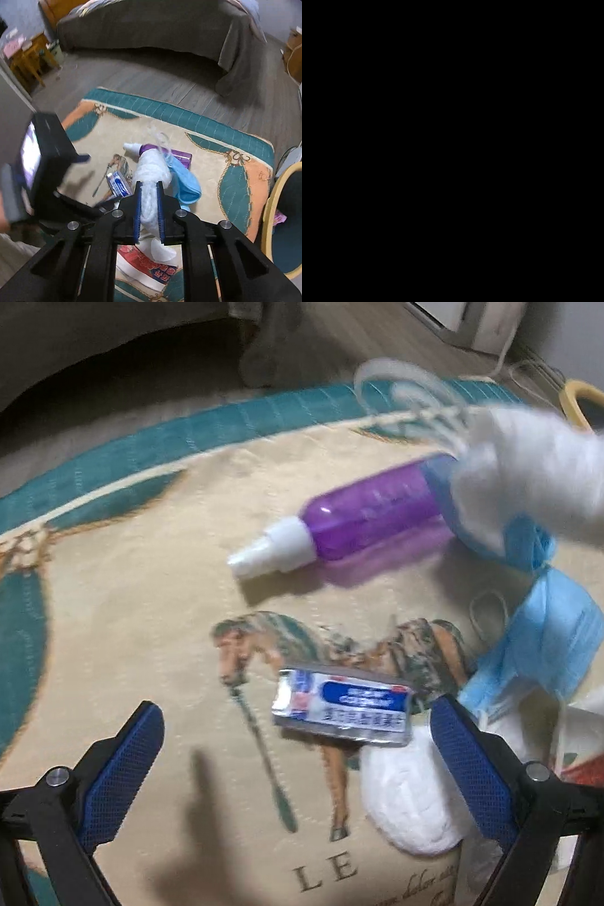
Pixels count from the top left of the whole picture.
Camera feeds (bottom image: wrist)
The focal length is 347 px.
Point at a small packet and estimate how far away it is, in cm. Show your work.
Pixel: (344, 705)
Edges: (337, 740), (349, 677)
Size in pixels = sqrt((349 - 337)**2 + (740 - 677)**2) = 64 px
True size ~ 2.6 cm
Distance from the camera = focal length * true size / size in pixels = 347 * 2.6 / 64 = 14.1 cm
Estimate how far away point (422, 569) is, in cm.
16.6
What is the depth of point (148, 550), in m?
0.164
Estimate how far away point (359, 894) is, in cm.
10.8
